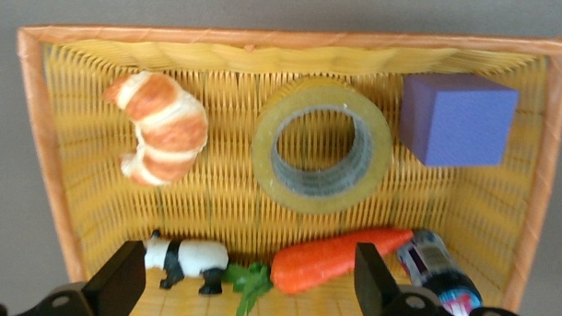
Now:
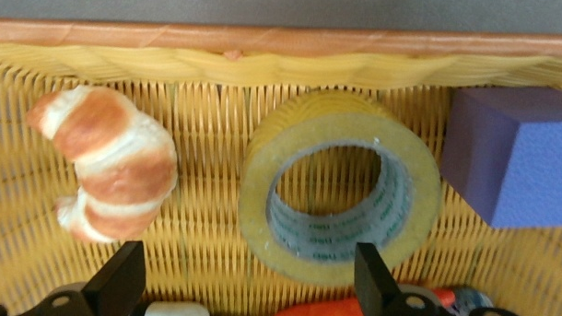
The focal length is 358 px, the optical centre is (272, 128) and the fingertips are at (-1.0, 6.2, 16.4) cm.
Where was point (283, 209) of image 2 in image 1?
[283, 165]
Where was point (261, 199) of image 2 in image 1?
[268, 148]
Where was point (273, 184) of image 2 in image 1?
[275, 138]
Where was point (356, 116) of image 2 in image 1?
[331, 89]
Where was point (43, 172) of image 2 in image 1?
[109, 137]
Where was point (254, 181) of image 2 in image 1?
[262, 134]
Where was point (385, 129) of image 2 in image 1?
[351, 98]
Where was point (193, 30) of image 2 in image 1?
[226, 32]
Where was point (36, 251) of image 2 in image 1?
[102, 194]
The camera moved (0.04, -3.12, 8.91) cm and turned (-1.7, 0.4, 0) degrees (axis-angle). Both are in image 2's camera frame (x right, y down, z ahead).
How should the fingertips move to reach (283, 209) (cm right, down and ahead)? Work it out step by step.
Same point in image 1: (283, 165)
Lens distortion: small
Corrected for the turn = (283, 165) rotated by (1.7, -0.4, 0) degrees = (280, 154)
Shift in y = 154 - 209 = -55 px
Pixels from centre = 154 - 128 = 26 px
Depth = (focal length * move down - pixels from centre * move ahead) / shift = (358 * (-3.12) - 26 * 8.91) / (-55) = (-1116.96 - 231.66) / (-55) = -1348.62 / (-55) = 24.5 cm
Right of the camera = (x - centre x) * depth / focal length = (283 - 272) * 24.5 / 358 = 0.8 cm
Down from the camera = (y - centre y) * depth / focal length = (209 - 128) * 24.5 / 358 = 5.5 cm
Offset = (right, down, depth) - fingertips = (0.8, 5.5, 24.5) - (-1.0, 6.2, 16.4) = (1.8, -0.7, 8.1) cm
Would the fingertips close on that exact spot? no
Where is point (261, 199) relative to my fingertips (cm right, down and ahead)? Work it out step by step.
Same point in image 1: (268, 148)
Lens distortion: small
Corrected for the turn = (268, 148) rotated by (1.7, -0.4, 0) degrees = (266, 137)
Shift in y = 137 - 199 = -62 px
Pixels from centre = 137 - 128 = 9 px
Depth = (focal length * move down - pixels from centre * move ahead) / shift = (358 * (-3.12) - 9 * 8.91) / (-62) = (-1116.96 - 80.19) / (-62) = -1197.15 / (-62) = 19.3 cm
Right of the camera = (x - centre x) * depth / focal length = (261 - 272) * 19.3 / 358 = -0.6 cm
Down from the camera = (y - centre y) * depth / focal length = (199 - 128) * 19.3 / 358 = 3.8 cm
Offset = (right, down, depth) - fingertips = (-0.6, 3.8, 19.3) - (-1.0, 6.2, 16.4) = (0.4, -2.4, 2.9) cm
Would the fingertips close on that exact spot? no
